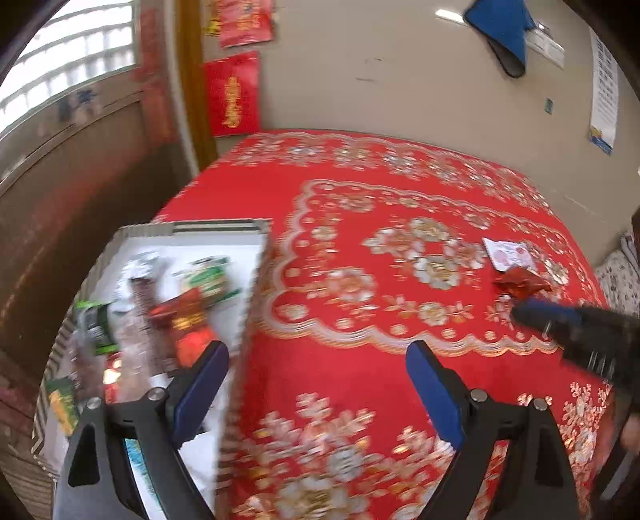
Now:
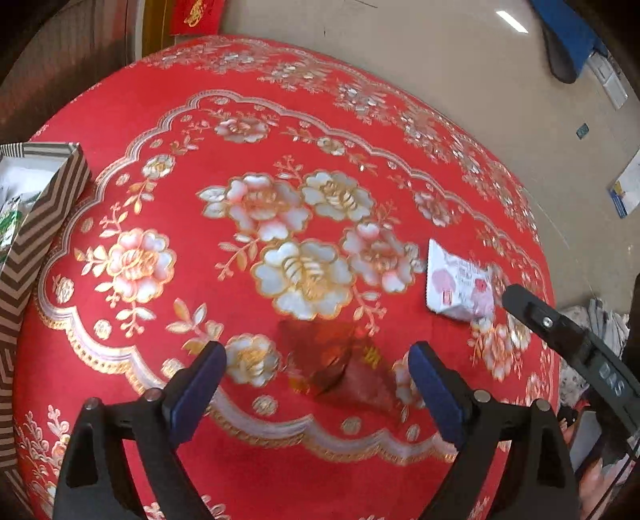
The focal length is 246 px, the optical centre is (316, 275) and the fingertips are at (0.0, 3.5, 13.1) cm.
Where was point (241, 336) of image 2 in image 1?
[423, 304]
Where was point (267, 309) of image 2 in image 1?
[428, 289]
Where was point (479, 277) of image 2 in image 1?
[517, 247]
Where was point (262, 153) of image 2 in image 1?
[379, 216]
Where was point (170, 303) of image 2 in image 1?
[381, 298]
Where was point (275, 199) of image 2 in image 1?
[403, 239]
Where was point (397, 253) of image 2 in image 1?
[471, 250]
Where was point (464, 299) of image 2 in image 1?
[515, 260]
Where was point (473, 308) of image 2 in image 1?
[521, 263]
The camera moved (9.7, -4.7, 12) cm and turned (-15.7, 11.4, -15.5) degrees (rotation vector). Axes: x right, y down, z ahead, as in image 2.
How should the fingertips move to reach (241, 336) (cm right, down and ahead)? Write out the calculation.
Same point in image 1: (423, 304)
Lens distortion: too large to triangulate
Depth by eye: about 12.4 cm
Right of the camera: about -4.0 cm
Down from the camera: about 3.3 cm
Offset = (right, down, depth) - fingertips = (-4.0, 3.3, 12.4) - (0.0, 3.5, 13.1) = (-4.0, -0.2, -0.7) cm
Between the fingers? maybe
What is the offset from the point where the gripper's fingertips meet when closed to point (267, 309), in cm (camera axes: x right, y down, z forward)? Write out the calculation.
Same point in image 1: (428, 289)
Lens distortion: too large to triangulate
Depth by eye: about 13.4 cm
Right of the camera = (x - centre x) * depth / focal length = (267 - 316) * 13.4 / 246 = -2.7 cm
Down from the camera = (y - centre y) * depth / focal length = (309 - 275) * 13.4 / 246 = 1.9 cm
Offset = (right, down, depth) - fingertips = (-2.7, 1.9, 13.4) - (0.0, 3.5, 13.1) = (-2.7, -1.6, 0.3) cm
Between the fingers? maybe
